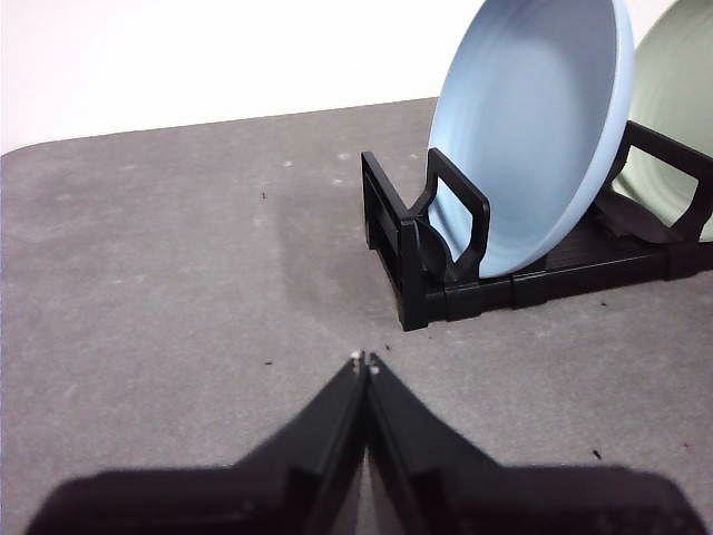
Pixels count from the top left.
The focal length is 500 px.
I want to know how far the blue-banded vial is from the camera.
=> I can't answer that: there isn't a blue-banded vial in the photo.
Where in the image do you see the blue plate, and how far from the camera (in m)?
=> 535,123, 0.330 m
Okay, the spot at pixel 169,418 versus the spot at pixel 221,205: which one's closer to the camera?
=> the spot at pixel 169,418
